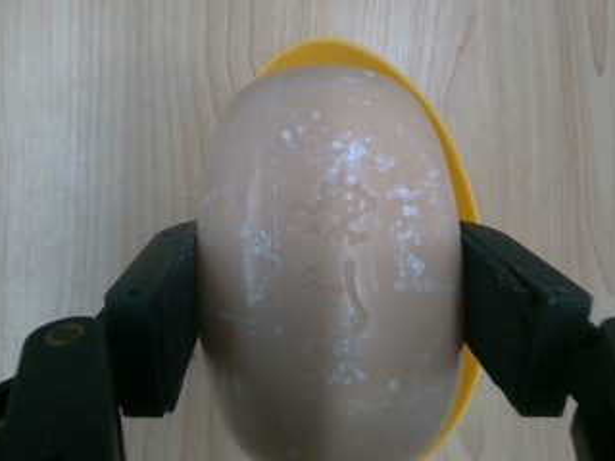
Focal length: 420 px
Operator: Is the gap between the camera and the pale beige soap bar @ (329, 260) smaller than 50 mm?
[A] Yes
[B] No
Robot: [B] No
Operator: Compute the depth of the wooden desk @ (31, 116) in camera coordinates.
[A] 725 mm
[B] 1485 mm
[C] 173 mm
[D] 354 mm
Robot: [C] 173 mm
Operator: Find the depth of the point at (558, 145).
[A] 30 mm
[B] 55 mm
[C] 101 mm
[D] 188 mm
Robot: [D] 188 mm
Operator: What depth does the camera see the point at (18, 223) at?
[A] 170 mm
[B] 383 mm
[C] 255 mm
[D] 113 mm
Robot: [A] 170 mm
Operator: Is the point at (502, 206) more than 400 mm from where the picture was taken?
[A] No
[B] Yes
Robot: [A] No
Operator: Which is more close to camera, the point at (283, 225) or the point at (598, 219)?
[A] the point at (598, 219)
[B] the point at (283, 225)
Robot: [B] the point at (283, 225)
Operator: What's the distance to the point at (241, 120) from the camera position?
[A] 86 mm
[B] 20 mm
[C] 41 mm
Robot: [A] 86 mm
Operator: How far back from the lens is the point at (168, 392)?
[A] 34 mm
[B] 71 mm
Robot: [B] 71 mm
